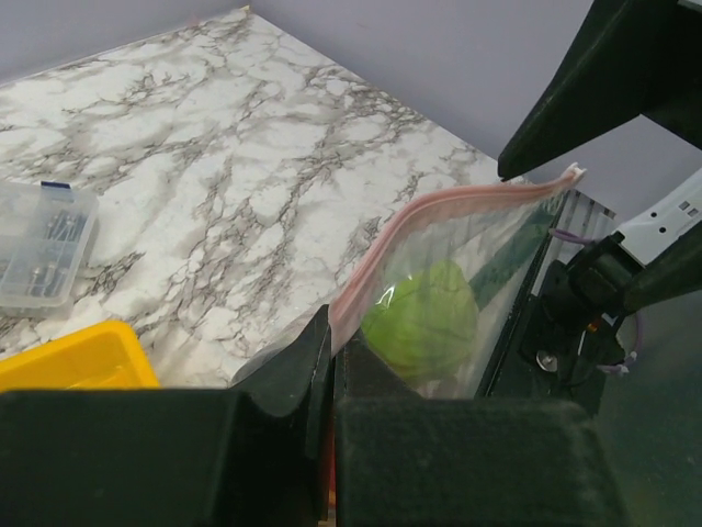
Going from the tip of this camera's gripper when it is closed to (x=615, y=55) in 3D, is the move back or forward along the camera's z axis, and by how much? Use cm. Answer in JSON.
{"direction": "forward", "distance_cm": 2.1}

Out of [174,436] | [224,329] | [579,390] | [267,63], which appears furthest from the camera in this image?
[267,63]

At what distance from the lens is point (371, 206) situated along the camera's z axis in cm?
61.9

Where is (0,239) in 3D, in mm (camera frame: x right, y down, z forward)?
(-348, -28, 419)

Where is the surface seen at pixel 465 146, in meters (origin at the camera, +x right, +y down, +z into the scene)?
(0.204, -0.223, 0.783)

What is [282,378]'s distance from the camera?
87 mm

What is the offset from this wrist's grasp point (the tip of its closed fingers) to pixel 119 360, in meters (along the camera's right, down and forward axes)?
(-0.205, 0.064, 0.234)

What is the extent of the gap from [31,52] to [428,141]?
1.983ft

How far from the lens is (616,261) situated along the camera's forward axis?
1.538ft

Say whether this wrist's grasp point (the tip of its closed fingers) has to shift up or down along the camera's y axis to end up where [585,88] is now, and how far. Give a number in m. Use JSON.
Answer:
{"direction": "up", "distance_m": 0.093}

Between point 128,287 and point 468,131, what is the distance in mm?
646

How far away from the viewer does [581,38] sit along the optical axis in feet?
0.565

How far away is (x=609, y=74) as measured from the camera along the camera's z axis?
0.175 metres

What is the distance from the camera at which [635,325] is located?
62.3cm

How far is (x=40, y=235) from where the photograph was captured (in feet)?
1.387

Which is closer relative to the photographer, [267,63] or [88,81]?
[88,81]

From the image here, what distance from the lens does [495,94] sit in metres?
0.748

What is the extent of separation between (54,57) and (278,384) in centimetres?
74.3

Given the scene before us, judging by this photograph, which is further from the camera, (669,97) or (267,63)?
(267,63)

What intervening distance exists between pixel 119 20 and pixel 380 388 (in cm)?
80.0

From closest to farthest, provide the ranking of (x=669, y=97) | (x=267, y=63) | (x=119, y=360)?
(x=669, y=97) < (x=119, y=360) < (x=267, y=63)

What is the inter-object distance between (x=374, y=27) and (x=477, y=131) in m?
0.270

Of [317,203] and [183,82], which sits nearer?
[317,203]

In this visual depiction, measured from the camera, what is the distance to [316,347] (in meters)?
0.105

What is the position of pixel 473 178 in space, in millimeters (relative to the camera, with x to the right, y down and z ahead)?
(203, -154, 731)

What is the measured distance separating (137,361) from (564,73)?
352 millimetres

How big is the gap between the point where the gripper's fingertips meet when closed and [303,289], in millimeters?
358
